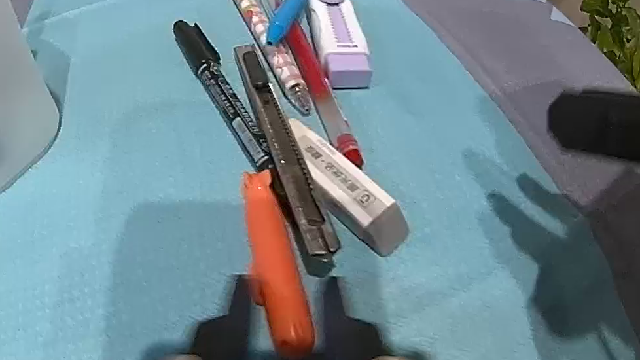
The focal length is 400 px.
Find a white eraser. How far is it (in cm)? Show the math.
Pixel: (349, 186)
Opposite edges: (298, 149), (403, 242)
Apparent size = √((403 − 298)² + (242 − 149)²) = 140 px
Real size ≈ 5.1 cm
Depth = focal length × real size / apparent size = 400 × 5.1 / 140 = 14.6 cm
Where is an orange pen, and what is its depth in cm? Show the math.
Pixel: (277, 268)
Opposite edges: (249, 271), (295, 258)
Apparent size = √((295 − 249)² + (271 − 258)²) = 48 px
Real size ≈ 1.5 cm
Depth = focal length × real size / apparent size = 400 × 1.5 / 48 = 12.5 cm
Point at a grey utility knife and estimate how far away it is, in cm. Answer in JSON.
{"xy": [287, 160], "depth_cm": 14.3}
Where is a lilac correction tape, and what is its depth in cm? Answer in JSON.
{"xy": [339, 39], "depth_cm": 18.3}
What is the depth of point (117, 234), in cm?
13.7
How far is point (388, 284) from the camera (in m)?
0.130
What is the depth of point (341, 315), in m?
0.100
